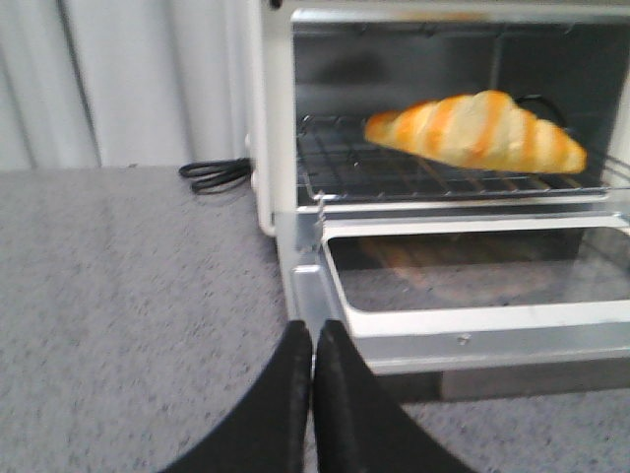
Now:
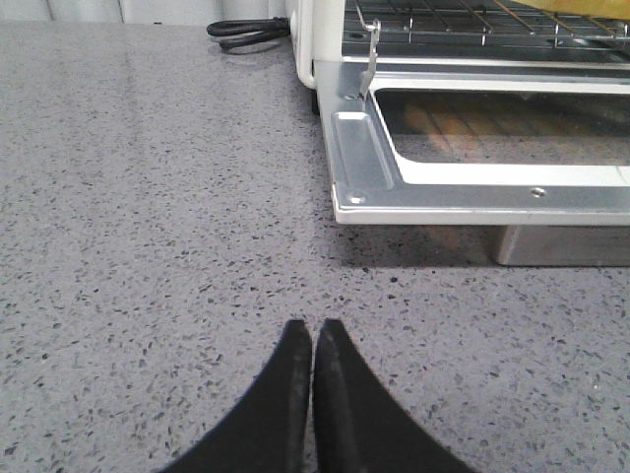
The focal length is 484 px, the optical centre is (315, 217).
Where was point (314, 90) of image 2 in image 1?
[274, 239]
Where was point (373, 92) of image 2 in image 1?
[326, 241]
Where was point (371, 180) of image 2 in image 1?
hidden
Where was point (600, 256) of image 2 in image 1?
[525, 387]
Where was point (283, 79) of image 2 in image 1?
[249, 217]
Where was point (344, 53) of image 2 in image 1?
[299, 203]
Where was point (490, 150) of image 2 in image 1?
[433, 281]
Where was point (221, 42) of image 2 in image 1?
[193, 184]
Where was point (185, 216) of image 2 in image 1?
[164, 372]
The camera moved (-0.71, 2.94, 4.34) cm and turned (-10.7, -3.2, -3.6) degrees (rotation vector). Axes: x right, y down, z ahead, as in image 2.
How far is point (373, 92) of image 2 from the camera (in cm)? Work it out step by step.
In image 1: (326, 241)
Lens distortion: small
Without the rotation = (326, 241) rotated by (10.7, 3.2, 3.6) degrees = (355, 152)
Disparity in y = 152 - 92 = 60 px
Pixels from centre = 152 - 217 = -65 px
Depth = (focal length × move down - pixels from centre × move ahead) / disparity = (484 × 2.94 - (-65) × 4.34) / 60 = (1422.96 - (-282.1)) / 60 = 1705.06 / 60 = 28.4 cm
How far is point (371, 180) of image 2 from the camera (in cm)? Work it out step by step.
In image 1: hidden, so can't triangulate
Depth ≈ 20.5 cm
